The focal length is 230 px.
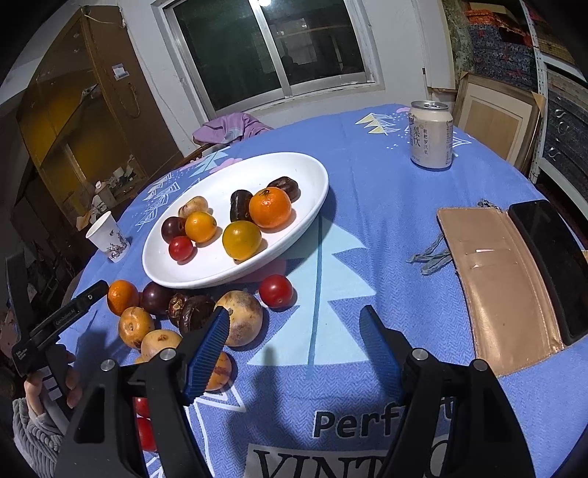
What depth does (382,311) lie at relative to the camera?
0.497 feet

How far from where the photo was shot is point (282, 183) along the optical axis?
272 mm

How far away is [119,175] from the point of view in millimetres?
1284

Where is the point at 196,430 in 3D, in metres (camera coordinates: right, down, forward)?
(-0.076, 0.138, 0.121)

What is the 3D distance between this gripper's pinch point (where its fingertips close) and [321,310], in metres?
0.05

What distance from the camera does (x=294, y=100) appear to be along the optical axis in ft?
3.74

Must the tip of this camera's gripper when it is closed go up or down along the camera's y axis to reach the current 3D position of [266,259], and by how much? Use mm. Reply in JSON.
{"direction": "up", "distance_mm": 29}

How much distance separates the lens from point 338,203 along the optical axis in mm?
259

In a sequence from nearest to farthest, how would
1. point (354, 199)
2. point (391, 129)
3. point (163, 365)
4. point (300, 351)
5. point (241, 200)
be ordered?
point (163, 365), point (300, 351), point (241, 200), point (354, 199), point (391, 129)

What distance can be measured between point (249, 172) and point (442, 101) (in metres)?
1.43

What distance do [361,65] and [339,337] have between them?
5.054ft

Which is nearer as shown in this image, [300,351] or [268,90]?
[300,351]

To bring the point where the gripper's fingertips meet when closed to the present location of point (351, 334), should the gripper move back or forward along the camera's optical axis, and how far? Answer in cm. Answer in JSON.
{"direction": "forward", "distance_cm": 2.0}

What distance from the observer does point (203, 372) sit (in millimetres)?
75

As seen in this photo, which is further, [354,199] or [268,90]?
[268,90]

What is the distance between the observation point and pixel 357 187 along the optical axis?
0.27m

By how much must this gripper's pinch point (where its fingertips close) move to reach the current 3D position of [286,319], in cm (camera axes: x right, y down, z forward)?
(-0.8, 1.8, 4.6)

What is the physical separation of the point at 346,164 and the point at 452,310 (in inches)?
10.17

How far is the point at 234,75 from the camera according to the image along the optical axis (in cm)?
110.6

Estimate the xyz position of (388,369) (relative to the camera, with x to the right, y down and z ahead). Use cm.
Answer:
(3.6, 4.6, 7.3)

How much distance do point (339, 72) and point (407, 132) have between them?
1.15m

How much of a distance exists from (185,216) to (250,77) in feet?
4.49

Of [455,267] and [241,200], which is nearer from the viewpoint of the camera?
[455,267]

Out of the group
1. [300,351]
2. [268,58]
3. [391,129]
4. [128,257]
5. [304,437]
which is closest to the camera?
[304,437]

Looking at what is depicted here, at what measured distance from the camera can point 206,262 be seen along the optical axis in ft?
0.78

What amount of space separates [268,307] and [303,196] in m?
0.15

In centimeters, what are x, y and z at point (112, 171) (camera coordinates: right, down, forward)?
(-143.5, -62.3, 125.8)
